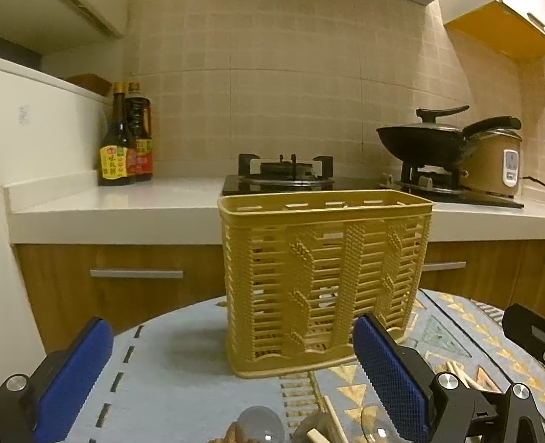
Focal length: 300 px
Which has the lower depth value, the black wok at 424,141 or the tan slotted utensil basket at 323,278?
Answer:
the tan slotted utensil basket
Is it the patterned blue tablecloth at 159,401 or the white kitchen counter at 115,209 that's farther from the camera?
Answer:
the white kitchen counter
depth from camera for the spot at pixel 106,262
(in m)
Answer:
0.378 metres
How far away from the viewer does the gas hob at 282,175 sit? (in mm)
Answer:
659 millimetres
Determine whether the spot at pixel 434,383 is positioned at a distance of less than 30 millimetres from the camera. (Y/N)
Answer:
N
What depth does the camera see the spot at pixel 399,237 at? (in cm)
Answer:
23.4 centimetres
